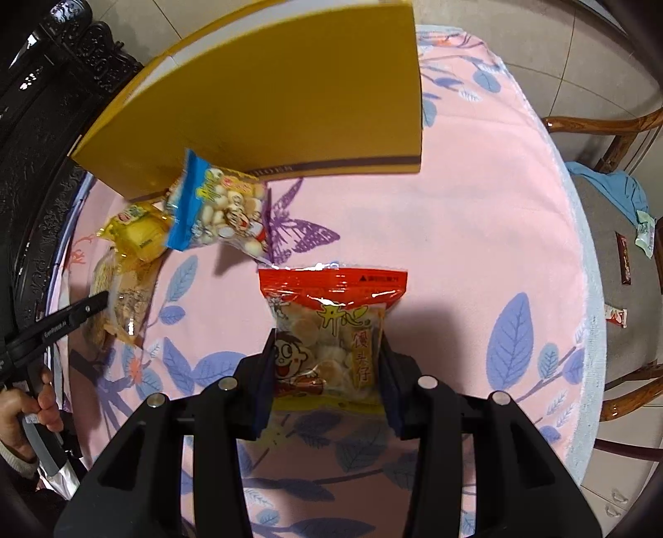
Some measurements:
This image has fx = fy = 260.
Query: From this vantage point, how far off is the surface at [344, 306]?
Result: 10.5 centimetres
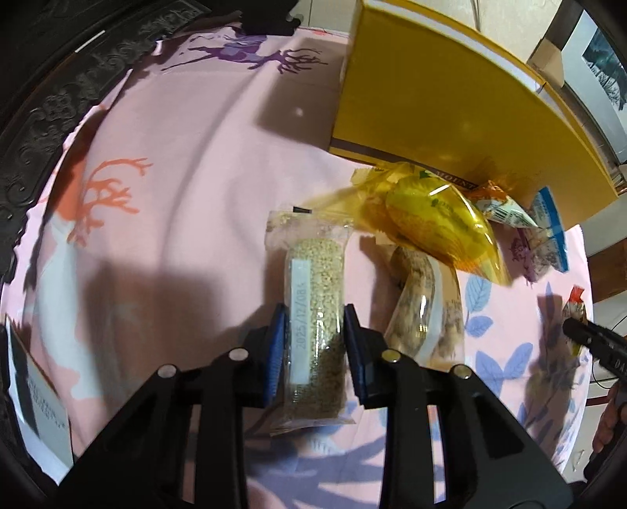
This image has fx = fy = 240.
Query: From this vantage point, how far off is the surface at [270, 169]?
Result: 16.9 centimetres
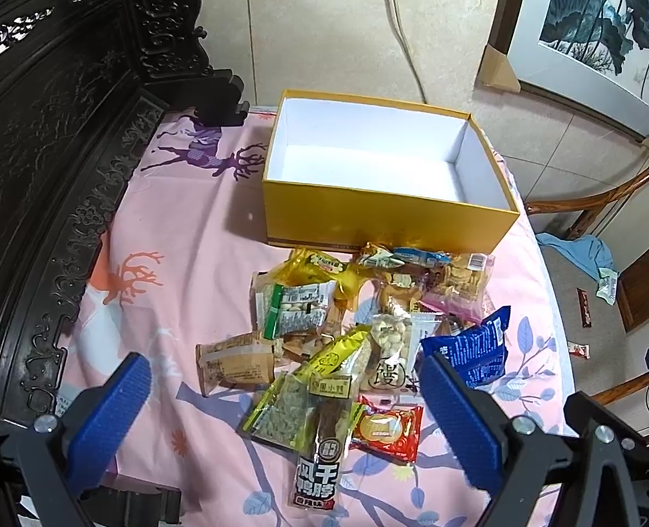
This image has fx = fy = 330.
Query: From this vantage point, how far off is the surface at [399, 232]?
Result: 41.2 centimetres
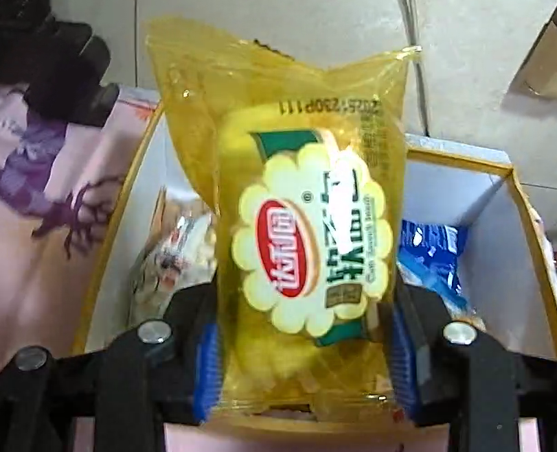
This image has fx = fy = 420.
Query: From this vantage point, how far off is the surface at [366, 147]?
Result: 9.1 centimetres
